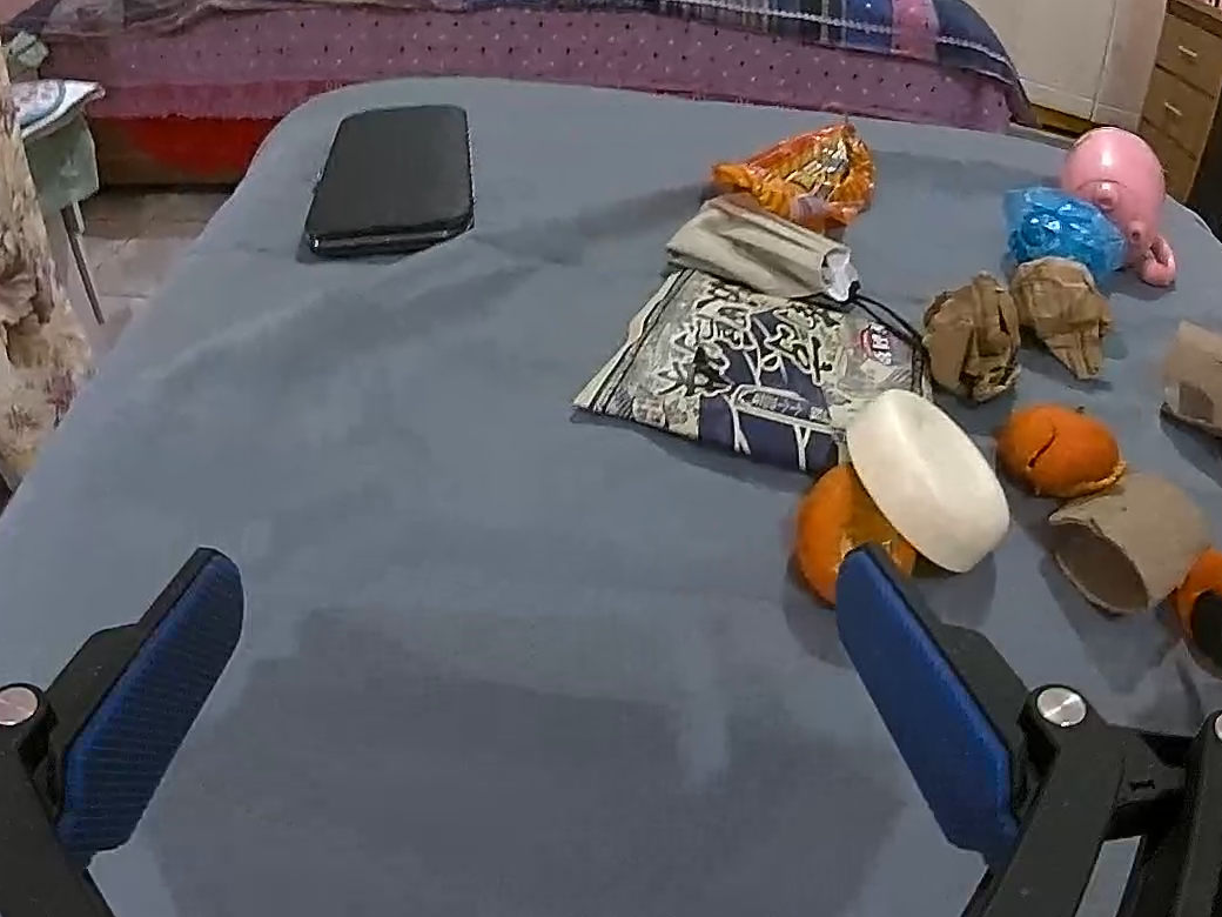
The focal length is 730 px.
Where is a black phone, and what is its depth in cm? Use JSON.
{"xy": [394, 180], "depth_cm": 36.2}
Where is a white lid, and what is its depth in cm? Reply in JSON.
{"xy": [928, 480], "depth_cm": 17.7}
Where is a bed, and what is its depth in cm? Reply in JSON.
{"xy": [514, 5], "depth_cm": 115.1}
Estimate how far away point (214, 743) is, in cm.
14.9
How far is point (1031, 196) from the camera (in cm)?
31.0
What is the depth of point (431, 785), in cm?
14.5
